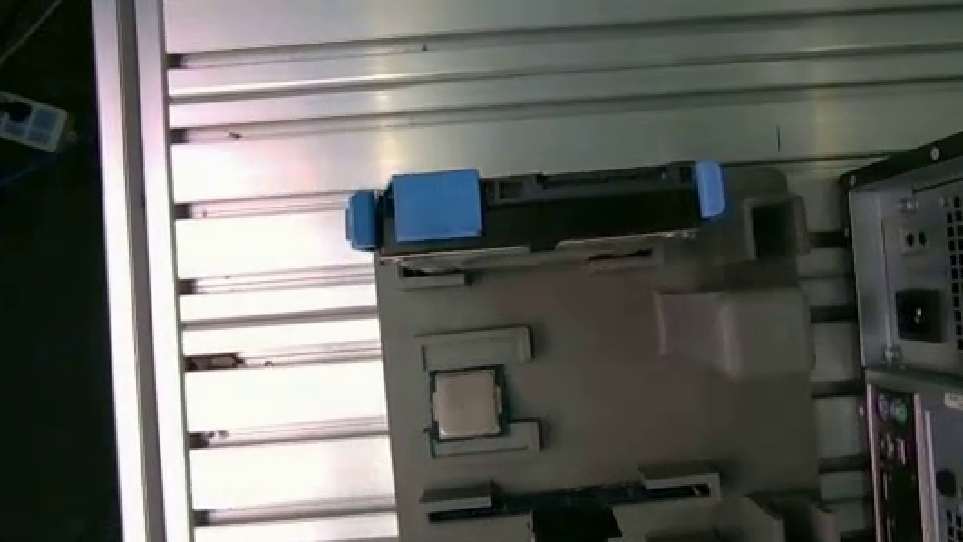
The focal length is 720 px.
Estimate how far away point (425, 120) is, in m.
0.383
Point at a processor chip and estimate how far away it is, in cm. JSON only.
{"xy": [465, 403], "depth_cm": 35.8}
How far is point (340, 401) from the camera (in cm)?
37.5
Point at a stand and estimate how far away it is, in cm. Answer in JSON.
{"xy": [583, 345], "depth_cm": 37.0}
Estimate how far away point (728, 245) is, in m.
0.361
